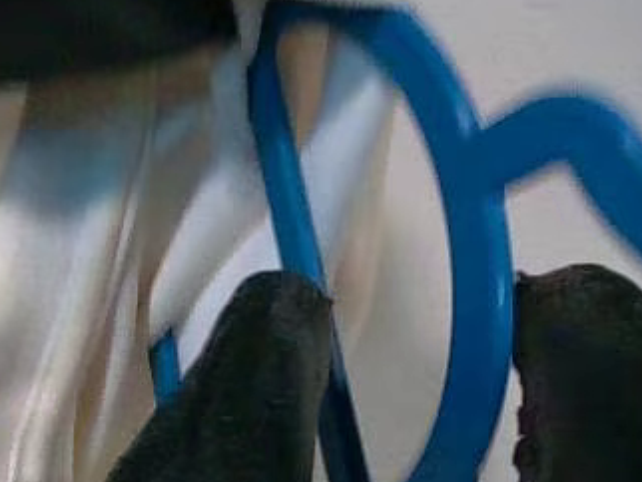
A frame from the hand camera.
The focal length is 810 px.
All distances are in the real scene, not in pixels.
The spot at x=88, y=273 and the spot at x=300, y=144 are 44mm apart.
Compared with the spot at x=252, y=461, the spot at x=88, y=273 is farther from the lens by 72mm.
The camera's distance to the spot at x=150, y=238 comes out to 144mm.
